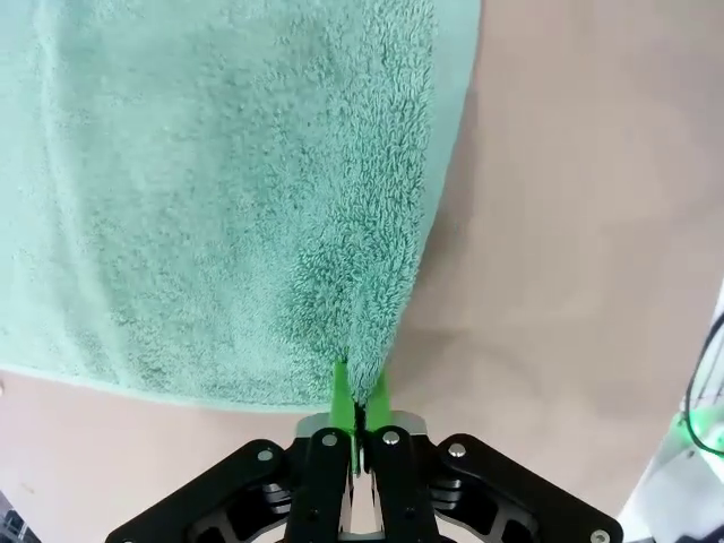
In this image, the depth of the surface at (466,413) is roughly 16 cm.
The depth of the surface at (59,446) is 22 cm.
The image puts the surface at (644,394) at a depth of 15 cm.
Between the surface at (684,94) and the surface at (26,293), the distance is 31 cm.
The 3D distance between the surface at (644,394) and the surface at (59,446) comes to 36 cm.
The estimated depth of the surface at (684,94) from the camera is 10 cm.
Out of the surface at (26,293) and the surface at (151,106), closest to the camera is the surface at (151,106).
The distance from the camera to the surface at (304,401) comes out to 17 cm.
